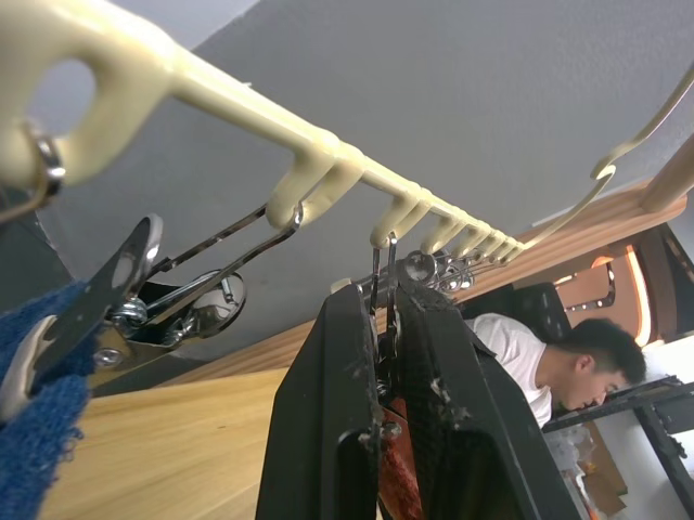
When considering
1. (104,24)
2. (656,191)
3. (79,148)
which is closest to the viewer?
(104,24)

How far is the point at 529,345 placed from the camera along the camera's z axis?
1090mm

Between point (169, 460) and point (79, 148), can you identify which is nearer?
point (79, 148)

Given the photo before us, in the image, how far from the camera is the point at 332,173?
8.8 centimetres

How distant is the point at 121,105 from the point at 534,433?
0.258 ft

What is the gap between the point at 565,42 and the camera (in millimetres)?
558

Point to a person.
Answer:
(552, 363)

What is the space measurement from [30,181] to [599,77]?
0.640 m

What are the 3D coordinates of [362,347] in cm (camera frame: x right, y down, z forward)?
(0.4, 1.5, 7.2)

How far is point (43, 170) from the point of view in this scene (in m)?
0.075

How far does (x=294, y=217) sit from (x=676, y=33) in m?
0.637

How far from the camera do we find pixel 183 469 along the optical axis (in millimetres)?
322

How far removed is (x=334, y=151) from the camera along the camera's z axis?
82 mm

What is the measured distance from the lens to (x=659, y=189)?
0.390 meters

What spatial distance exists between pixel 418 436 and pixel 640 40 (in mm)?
646

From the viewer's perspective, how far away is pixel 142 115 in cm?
6.8

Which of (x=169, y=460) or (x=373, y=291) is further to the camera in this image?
(x=169, y=460)

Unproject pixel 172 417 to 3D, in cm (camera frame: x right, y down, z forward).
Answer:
(-13.1, 12.7, 33.4)
